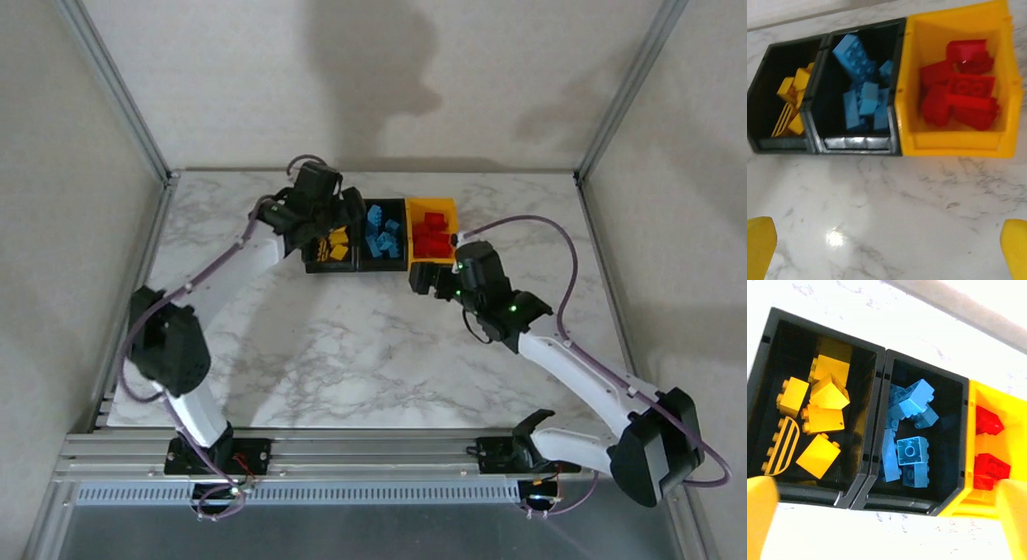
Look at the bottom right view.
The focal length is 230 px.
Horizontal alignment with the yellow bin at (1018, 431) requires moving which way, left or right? right
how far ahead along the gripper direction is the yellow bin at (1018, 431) 22.2 cm
